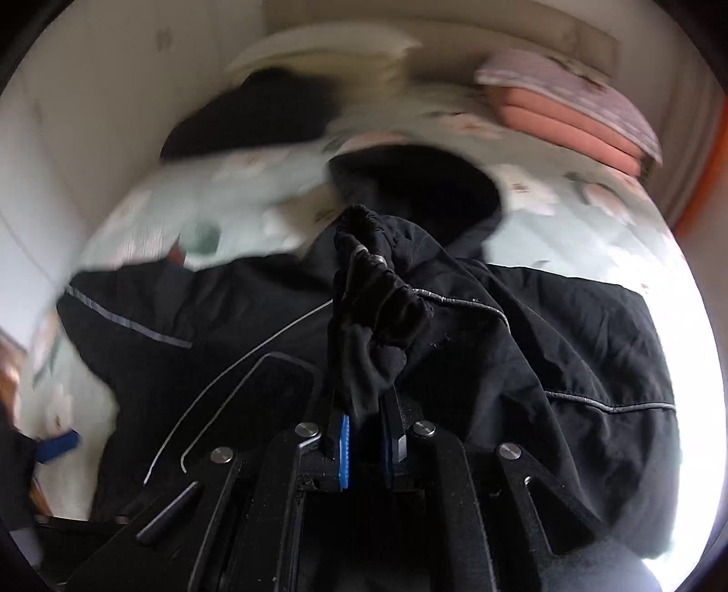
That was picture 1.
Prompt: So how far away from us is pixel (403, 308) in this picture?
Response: 11.1 cm

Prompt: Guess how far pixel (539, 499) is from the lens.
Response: 4.9 cm

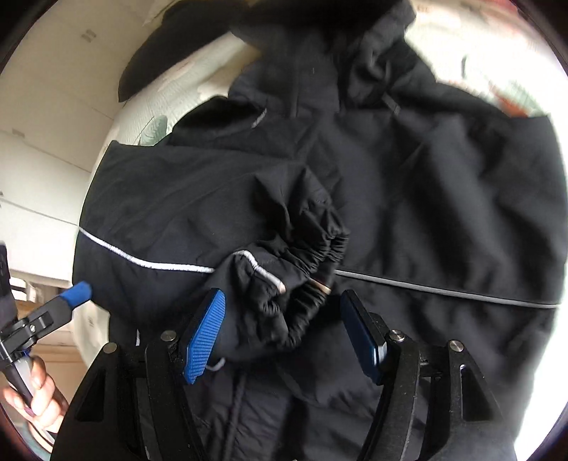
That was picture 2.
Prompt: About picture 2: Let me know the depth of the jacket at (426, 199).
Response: 11.3 cm

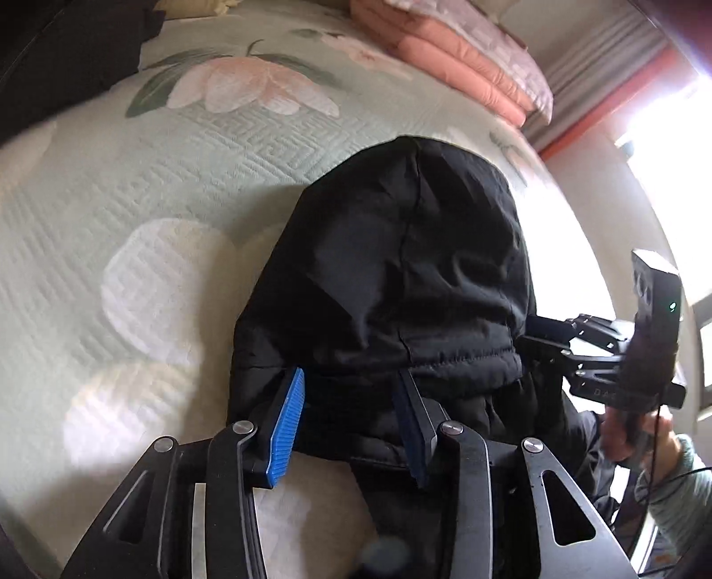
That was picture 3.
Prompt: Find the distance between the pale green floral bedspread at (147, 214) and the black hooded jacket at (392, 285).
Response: 14.2 cm

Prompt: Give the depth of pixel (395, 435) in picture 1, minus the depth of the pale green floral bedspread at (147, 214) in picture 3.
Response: -4.2 cm

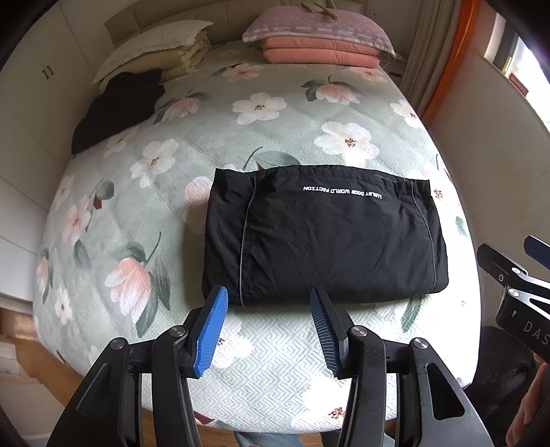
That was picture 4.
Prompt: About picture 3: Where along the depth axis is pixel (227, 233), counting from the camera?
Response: 13.8 cm

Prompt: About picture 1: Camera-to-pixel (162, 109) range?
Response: 53.8 cm

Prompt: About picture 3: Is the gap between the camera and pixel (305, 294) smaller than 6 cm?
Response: no

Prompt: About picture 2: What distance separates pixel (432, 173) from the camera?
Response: 11.2 cm

